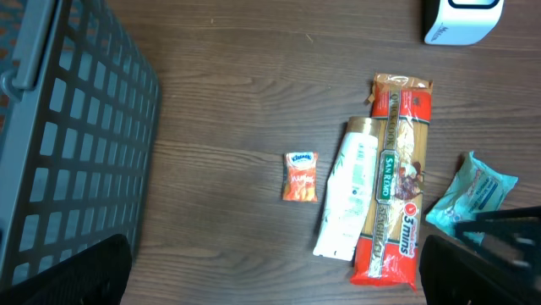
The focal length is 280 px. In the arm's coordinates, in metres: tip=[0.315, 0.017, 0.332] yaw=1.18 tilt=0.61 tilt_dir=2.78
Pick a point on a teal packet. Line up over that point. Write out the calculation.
Teal packet: at (479, 187)
Where the gripper would land: (275, 208)
Gap right in the image ≈ 0.297 m
Gap up in the image ≈ 0.033 m
Image right, in the arm's axes = (cos(yaw), sin(yaw)) = (cos(1.18), sin(1.18)) = (0.381, 0.925)
Image up, in the arm's axes = (-sin(yaw), cos(yaw)) = (-0.925, 0.381)
Move = gap right × image right + gap up × image up = 0.297 × (0.381, 0.925) + 0.033 × (-0.925, 0.381) = (0.083, 0.287) m
New position = tip + move = (0.315, 0.017) + (0.083, 0.287) = (0.398, 0.304) m
Length of the move = √(0.083² + 0.287²) = 0.299 m
Lined up to begin with (within 0.02 m)? 0.299 ≥ 0.02, so no
